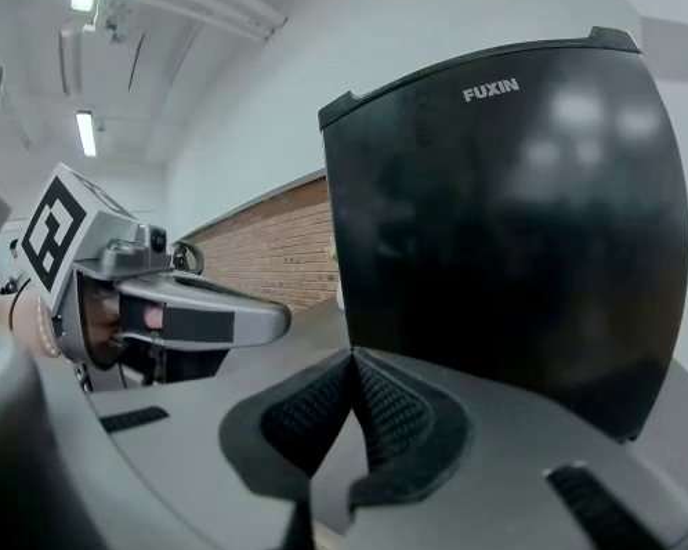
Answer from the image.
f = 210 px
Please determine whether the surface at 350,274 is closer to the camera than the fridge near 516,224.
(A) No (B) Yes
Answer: A
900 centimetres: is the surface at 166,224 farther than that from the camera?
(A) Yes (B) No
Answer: B
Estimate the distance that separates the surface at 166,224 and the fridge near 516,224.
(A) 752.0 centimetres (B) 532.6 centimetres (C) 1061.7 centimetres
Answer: B
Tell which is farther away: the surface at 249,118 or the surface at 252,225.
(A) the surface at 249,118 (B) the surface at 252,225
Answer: B
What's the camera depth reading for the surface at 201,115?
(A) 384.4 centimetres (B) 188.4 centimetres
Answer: B
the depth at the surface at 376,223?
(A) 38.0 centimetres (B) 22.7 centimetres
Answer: B
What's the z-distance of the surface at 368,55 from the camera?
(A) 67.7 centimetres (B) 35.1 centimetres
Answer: A
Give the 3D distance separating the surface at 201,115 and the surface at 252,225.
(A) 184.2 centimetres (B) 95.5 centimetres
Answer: A
